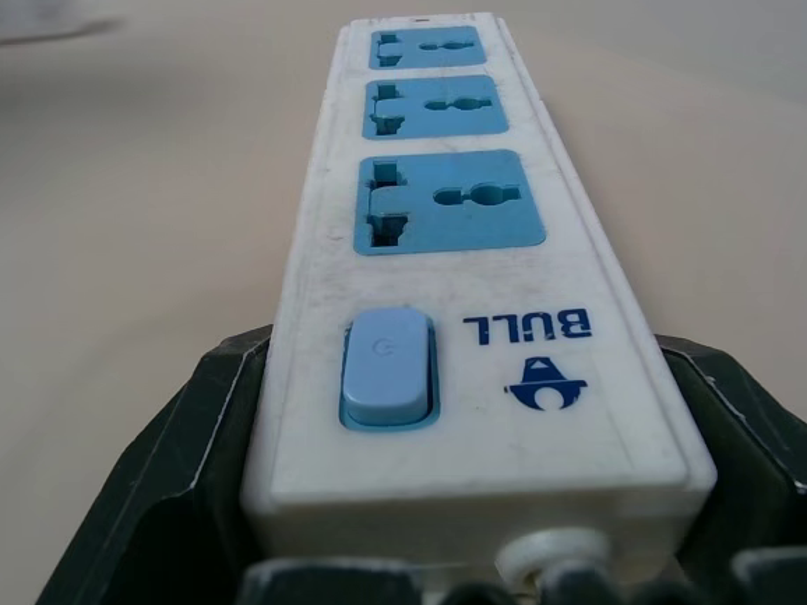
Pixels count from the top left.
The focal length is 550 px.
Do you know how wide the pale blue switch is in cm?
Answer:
approximately 1.0 centimetres
